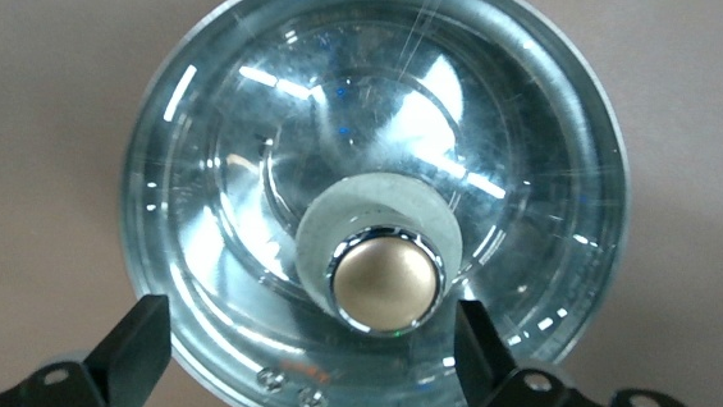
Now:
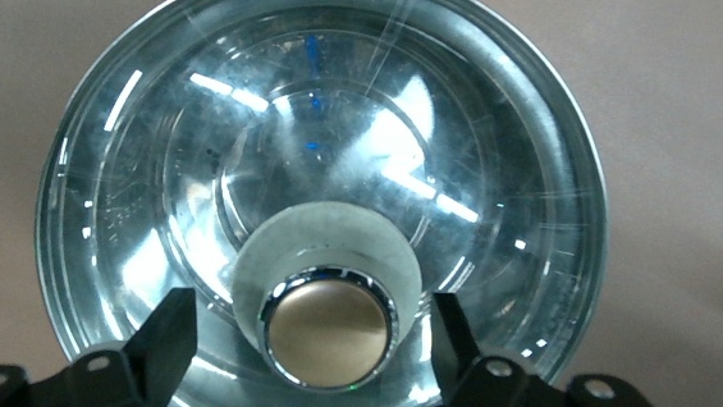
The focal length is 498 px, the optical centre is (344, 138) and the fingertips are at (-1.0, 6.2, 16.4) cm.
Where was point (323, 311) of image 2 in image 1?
[380, 264]
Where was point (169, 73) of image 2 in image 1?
[222, 67]
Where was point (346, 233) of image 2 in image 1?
[395, 200]
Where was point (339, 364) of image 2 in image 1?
[396, 309]
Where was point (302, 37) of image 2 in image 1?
[341, 29]
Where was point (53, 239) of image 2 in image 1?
[130, 214]
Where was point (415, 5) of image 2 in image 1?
out of view
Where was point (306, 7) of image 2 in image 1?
[350, 1]
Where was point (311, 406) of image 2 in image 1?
[362, 365]
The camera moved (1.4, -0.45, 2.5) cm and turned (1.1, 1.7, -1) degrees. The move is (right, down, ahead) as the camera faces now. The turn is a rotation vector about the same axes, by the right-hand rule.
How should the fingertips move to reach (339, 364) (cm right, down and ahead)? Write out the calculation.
Same point in image 1: (396, 309)
Lens distortion: small
Without the rotation = (396, 309) rotated by (-1.1, -1.7, 1) degrees = (378, 320)
Parallax in y = 320 - 364 = -44 px
Pixels from centre = 320 - 138 = 182 px
Depth = (focal length * move down - pixels from centre * move ahead) / parallax = (498 * (-0.45) - 182 * 2.5) / (-44) = (-224.1 - 455) / (-44) = -679.1 / (-44) = 15.4 cm
Right of the camera = (x - centre x) * depth / focal length = (339 - 344) * 15.4 / 498 = -0.2 cm
Down from the camera = (y - centre y) * depth / focal length = (364 - 138) * 15.4 / 498 = 7.0 cm
From the fingertips = (right, down, depth) - fingertips = (-0.2, 7.0, 15.4) - (-1.0, 6.2, 16.4) = (0.8, 0.8, -1.0) cm
Would closing now pinch that exact spot? yes
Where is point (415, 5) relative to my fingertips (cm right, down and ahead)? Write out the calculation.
Same point in image 1: out of view, so can't triangulate
Depth by eye: about 19.2 cm
Right of the camera = (x - centre x) * depth / focal length = (415 - 344) * 19.2 / 498 = 2.7 cm
Down from the camera = (y - centre y) * depth / focal length = (5 - 138) * 19.2 / 498 = -5.1 cm
From the fingertips = (right, down, depth) - fingertips = (2.7, -5.1, 19.2) - (-1.0, 6.2, 16.4) = (3.7, -11.3, 2.8) cm
Would closing now pinch that exact spot? no
